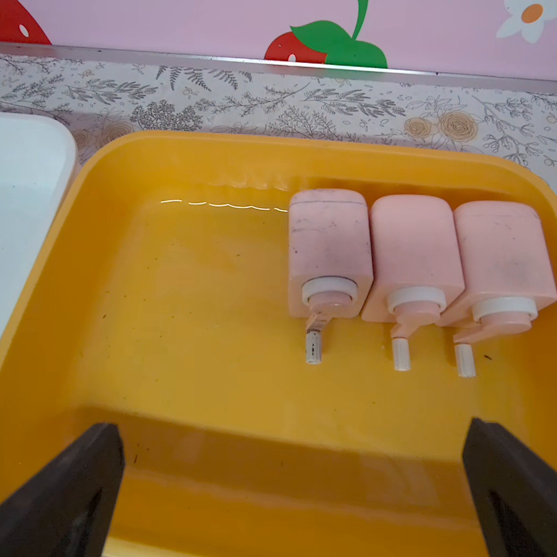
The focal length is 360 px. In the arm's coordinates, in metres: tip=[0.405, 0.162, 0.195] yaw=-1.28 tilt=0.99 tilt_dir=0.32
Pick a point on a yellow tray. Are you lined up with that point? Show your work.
Yellow tray: pixel (295, 466)
Going straight down, the gripper lands at: (303, 461)
Offset right in the image ≈ -0.006 m
Offset up in the image ≈ -0.002 m
Image right, in the arm's axes = (cos(yaw), sin(yaw)) = (cos(-1.28), sin(-1.28)) = (0.287, -0.958)
Image up, in the arm's axes = (-sin(yaw), cos(yaw)) = (0.958, 0.287)
Move = offset right × image right + offset up × image up = -0.006 × (0.287, -0.958) + (-0.002) × (0.958, 0.287) = (-0.004, 0.005) m
Target = tip + move = (0.405, 0.162) + (-0.004, 0.005) = (0.401, 0.167) m
Length of the move = √((-0.004)² + 0.005²) = 0.006 m
Lined up (within 0.02 m)? 0.006 < 0.02, so yes
